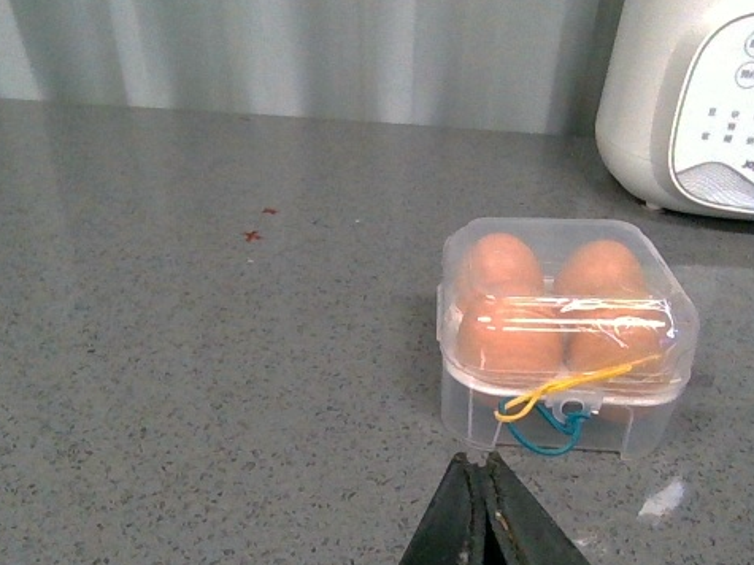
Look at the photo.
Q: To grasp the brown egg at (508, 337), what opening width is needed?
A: about 4.1 centimetres
